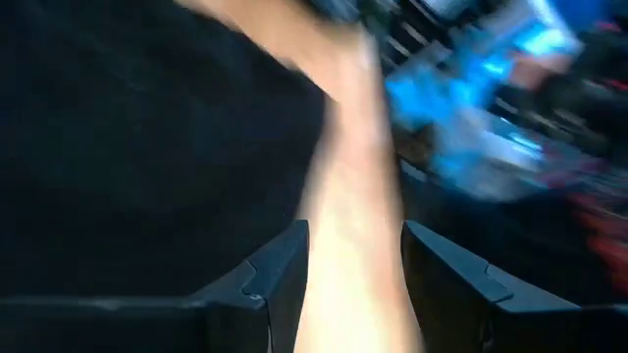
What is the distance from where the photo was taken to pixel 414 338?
0.286 meters

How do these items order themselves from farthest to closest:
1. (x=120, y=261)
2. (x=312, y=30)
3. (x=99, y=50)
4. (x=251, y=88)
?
(x=312, y=30)
(x=251, y=88)
(x=99, y=50)
(x=120, y=261)

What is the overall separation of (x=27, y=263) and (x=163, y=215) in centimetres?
6.3

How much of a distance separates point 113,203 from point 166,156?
0.147 ft

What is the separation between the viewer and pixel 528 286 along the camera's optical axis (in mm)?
63

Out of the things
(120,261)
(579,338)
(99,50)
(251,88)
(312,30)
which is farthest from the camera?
(312,30)

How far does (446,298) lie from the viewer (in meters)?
0.072

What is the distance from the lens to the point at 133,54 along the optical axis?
8.76 inches

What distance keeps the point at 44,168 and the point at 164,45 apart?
12.7 centimetres

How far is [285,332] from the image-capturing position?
7.3 centimetres

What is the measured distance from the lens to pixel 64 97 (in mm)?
183

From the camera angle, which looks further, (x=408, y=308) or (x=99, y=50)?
(x=408, y=308)

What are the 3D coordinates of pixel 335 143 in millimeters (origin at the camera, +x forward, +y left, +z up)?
(328, -19, 37)

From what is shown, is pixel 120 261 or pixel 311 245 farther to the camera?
pixel 311 245

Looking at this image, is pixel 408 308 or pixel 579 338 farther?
pixel 408 308

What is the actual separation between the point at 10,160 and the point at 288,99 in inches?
8.23

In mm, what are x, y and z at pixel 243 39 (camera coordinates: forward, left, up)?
(302, 70, 134)

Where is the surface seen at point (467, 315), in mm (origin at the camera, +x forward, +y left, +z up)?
(63, -30, -27)

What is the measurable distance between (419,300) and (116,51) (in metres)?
0.241

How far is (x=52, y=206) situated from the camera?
159 mm

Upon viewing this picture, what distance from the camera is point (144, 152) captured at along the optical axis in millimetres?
199

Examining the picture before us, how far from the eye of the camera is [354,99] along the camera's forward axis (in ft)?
1.273

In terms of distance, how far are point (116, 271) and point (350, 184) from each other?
8.26 inches
